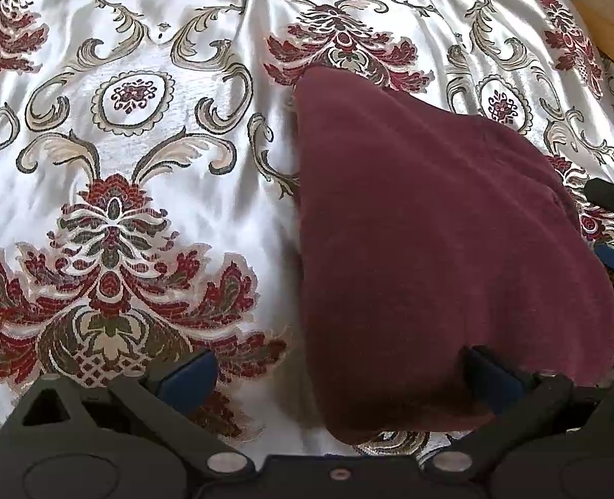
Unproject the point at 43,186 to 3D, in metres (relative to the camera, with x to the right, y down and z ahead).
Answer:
(-0.171, -0.041, 0.203)

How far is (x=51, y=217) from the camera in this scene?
0.19m

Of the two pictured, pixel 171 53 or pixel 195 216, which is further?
pixel 171 53

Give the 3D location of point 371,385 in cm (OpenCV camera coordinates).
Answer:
(2.6, 5.5, 14.7)

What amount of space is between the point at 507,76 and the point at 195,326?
41.0cm

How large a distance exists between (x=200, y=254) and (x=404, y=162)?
4.84 inches

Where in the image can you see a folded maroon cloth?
(429,254)

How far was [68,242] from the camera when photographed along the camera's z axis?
0.19 meters

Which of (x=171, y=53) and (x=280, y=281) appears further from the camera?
(x=171, y=53)

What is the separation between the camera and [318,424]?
16.4 centimetres

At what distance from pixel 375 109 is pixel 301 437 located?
199 millimetres

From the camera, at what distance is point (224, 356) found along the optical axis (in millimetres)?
173

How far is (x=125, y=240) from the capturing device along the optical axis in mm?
204

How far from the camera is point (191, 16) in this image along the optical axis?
321mm

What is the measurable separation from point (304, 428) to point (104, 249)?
143mm

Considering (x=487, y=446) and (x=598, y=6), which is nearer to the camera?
(x=487, y=446)

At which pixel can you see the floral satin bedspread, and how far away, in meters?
(104, 151), 0.229 meters

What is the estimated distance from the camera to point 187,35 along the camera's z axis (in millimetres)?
311

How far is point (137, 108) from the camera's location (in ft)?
0.83
